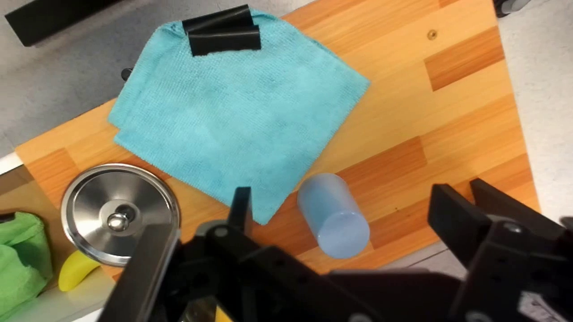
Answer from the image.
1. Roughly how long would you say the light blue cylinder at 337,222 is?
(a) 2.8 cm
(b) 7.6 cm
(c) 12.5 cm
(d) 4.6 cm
b
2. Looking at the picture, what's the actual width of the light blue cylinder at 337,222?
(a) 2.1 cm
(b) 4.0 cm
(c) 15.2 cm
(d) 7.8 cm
b
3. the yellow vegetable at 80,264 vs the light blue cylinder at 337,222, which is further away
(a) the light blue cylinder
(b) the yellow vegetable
b
